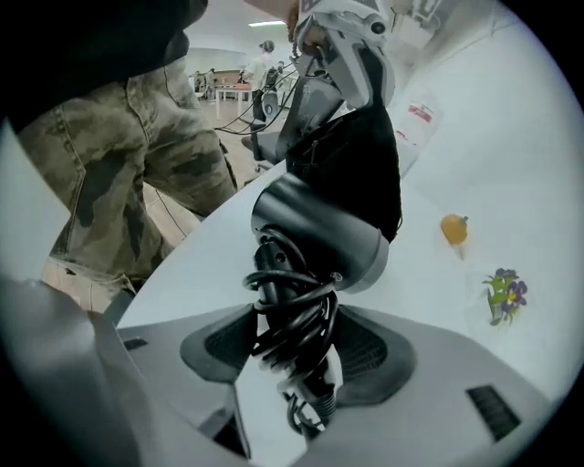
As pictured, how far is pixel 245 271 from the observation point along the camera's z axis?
13.8cm

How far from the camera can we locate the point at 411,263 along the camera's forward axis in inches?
7.97

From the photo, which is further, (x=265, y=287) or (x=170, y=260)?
(x=170, y=260)

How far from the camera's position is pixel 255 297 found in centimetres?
12.6

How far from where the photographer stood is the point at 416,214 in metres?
0.305

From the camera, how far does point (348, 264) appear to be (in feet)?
0.313

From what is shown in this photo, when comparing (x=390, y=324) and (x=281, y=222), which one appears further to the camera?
(x=281, y=222)

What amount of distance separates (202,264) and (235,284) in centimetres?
4.4

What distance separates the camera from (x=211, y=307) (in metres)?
0.111

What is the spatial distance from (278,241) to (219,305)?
8.5 cm

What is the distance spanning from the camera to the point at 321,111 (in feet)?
2.491

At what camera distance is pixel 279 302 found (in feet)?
0.314

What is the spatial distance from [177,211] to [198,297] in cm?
164.0

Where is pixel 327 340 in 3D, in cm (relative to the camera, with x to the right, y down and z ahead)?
(2.5, 7.7, 8.5)

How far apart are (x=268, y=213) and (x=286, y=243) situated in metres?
0.029

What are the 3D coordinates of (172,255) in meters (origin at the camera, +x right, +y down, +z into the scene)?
(-0.138, 0.022, 0.127)

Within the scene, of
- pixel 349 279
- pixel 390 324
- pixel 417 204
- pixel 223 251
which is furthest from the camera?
pixel 417 204
